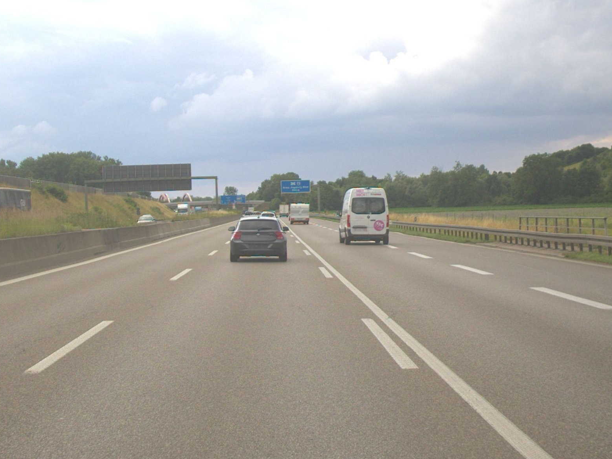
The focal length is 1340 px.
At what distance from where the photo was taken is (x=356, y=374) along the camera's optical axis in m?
12.8

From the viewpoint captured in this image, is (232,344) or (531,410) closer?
(531,410)

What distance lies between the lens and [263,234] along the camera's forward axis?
3972 centimetres

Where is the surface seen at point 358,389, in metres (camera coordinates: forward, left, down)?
(11.63, -0.45, 1.38)

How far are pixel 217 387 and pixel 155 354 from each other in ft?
9.20

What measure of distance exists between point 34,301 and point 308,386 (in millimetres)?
12459

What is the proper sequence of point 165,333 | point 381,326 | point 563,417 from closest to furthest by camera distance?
point 563,417 → point 165,333 → point 381,326

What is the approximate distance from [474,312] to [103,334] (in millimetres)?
6177

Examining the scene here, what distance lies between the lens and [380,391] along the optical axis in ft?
38.0

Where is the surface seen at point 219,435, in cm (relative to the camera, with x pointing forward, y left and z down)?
(919, 59, 140)

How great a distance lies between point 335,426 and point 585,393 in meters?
2.79

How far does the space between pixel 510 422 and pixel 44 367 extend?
537 centimetres

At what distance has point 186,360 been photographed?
1381cm

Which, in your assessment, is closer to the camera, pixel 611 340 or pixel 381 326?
pixel 611 340

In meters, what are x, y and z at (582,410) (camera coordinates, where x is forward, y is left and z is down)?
(10.49, -2.15, 1.40)

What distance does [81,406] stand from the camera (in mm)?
10647

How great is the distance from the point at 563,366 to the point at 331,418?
421 centimetres

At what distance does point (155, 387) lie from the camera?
38.4 ft

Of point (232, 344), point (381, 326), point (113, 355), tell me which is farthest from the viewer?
point (381, 326)

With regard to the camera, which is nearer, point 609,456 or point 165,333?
point 609,456

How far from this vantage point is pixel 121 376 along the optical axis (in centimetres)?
1257

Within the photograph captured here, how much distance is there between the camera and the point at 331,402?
10851mm

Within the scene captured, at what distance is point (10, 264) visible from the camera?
32289mm
